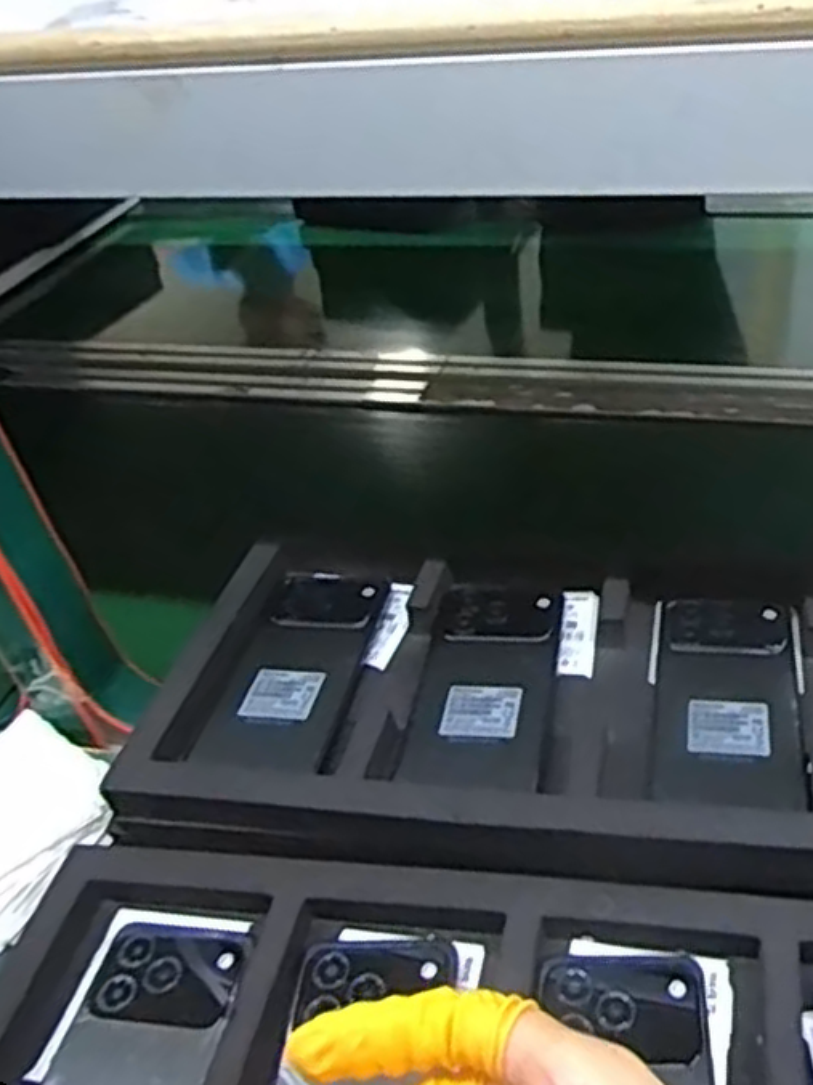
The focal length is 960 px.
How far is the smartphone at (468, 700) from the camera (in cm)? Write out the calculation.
Edges: (499, 584), (465, 786)
Actual size parallel to the image plane ≈ 11.3 cm
Size in the image = sqrt((499 - 465)^2 + (786 - 584)^2) = 205 px
Distance = focal length * actual size / size in the image = 960 * 11.3 / 205 = 52.9 cm
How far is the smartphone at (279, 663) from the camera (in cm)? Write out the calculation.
Edges: (334, 573), (250, 767)
Actual size parallel to the image plane ≈ 12.2 cm
Size in the image = sqrt((334 - 250)^2 + (767 - 573)^2) = 211 px
Distance = focal length * actual size / size in the image = 960 * 12.2 / 211 = 55.5 cm
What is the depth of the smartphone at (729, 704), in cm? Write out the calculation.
Edges: (729, 598), (729, 805)
Actual size parallel to the image plane ≈ 10.9 cm
Size in the image = 805 - 598 = 207 px
Distance = focal length * actual size / size in the image = 960 * 10.9 / 207 = 50.6 cm
